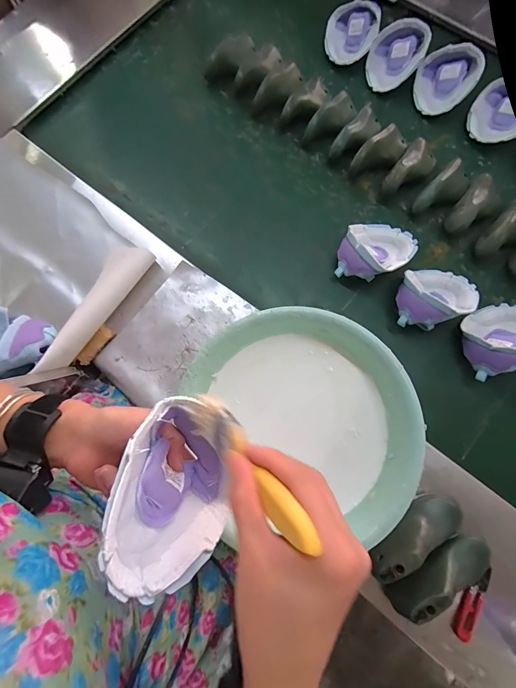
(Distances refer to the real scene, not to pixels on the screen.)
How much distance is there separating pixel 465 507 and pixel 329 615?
444 millimetres

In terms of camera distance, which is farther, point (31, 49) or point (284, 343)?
point (31, 49)

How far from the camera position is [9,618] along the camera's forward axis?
0.17 meters

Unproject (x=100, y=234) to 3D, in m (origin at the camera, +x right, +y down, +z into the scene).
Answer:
(-0.286, -0.199, 0.584)

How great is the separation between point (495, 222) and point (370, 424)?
1.509 ft

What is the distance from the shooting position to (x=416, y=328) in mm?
572

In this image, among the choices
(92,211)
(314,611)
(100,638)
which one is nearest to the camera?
(314,611)

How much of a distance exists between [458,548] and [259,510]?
423 millimetres

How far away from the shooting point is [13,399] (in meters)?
0.28

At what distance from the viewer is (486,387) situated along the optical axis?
1.775 feet

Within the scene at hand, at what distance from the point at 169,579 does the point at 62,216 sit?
61.7 centimetres

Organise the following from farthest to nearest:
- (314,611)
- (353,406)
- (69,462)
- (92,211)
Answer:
(92,211) → (353,406) → (69,462) → (314,611)

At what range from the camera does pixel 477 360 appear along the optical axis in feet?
1.70

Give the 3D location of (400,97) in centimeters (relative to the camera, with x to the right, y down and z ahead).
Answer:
(30.2, -52.3, 67.9)

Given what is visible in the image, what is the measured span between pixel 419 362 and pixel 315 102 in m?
0.55

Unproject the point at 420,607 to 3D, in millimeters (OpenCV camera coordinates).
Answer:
(206, 333, 406)

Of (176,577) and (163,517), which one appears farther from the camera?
(163,517)

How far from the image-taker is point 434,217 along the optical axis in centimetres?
61.5

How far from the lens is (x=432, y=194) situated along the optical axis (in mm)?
580

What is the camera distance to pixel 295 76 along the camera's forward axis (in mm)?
649

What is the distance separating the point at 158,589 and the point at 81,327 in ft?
1.38

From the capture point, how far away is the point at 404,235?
0.59 m

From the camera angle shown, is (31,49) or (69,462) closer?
(69,462)
